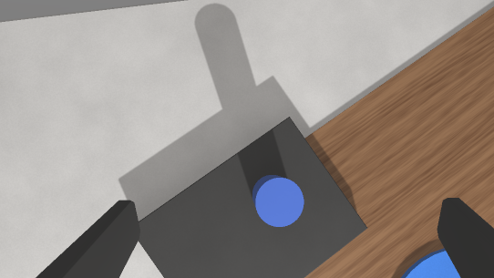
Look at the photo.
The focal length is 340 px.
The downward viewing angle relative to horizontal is 86 degrees.
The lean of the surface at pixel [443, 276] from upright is 90 degrees.
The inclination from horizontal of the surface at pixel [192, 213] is 0 degrees.
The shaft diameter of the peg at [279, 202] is 0.022 m.
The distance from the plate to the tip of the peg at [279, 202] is 0.036 m.
